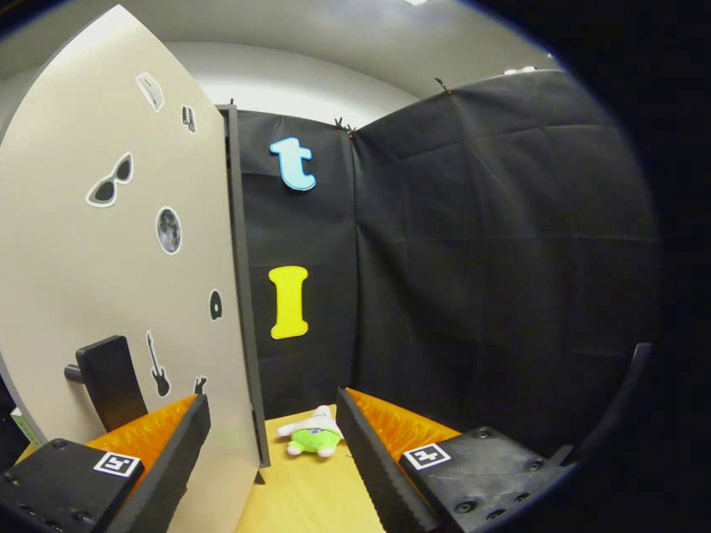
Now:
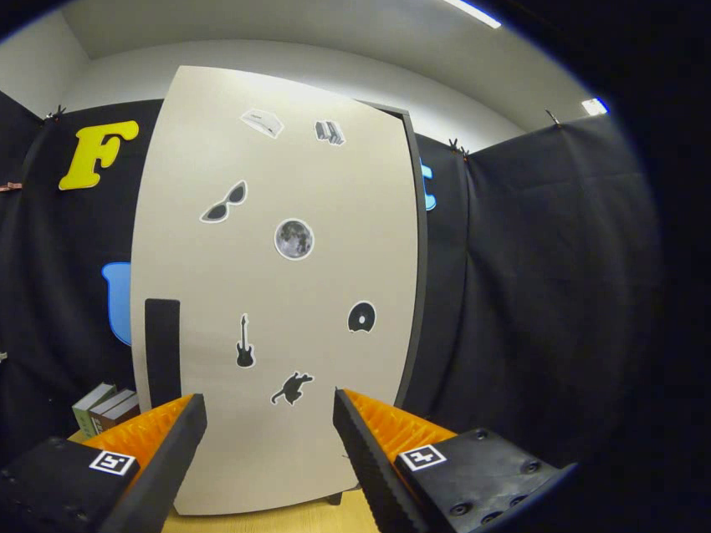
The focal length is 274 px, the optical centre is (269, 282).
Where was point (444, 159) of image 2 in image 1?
[327, 139]
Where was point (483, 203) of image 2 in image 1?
[368, 176]
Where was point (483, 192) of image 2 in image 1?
[367, 165]
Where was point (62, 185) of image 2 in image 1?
out of view
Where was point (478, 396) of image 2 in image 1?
[393, 362]
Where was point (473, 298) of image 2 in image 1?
[367, 269]
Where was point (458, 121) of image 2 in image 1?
[347, 100]
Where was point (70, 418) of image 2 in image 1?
[24, 435]
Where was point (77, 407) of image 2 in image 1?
[16, 416]
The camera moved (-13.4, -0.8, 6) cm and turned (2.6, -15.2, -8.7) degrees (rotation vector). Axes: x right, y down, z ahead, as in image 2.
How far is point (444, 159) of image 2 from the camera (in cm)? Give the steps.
In image 1: (327, 139)
Lens distortion: too large to triangulate
Depth by eye ≈ 87.9 cm
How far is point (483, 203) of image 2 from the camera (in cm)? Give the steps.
In image 1: (368, 176)
Lens distortion: too large to triangulate
Depth by eye ≈ 82.3 cm
